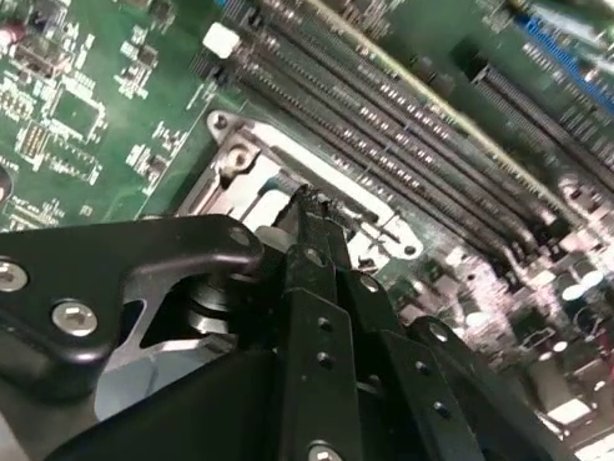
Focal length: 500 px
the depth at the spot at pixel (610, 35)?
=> 3.9 inches from the camera.
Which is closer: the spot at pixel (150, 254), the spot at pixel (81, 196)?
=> The spot at pixel (150, 254) is the nearer one.
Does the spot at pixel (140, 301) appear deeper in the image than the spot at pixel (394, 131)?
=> no
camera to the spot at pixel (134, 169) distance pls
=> Around 7.6 inches.
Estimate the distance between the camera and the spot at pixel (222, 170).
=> 7.4 inches.
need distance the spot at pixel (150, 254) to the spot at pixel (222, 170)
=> Around 4.0 inches.
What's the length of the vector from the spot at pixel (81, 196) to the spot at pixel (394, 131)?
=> That's roughly 5.0 inches.
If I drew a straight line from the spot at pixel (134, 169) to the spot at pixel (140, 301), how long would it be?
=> About 4.5 inches, straight-line.
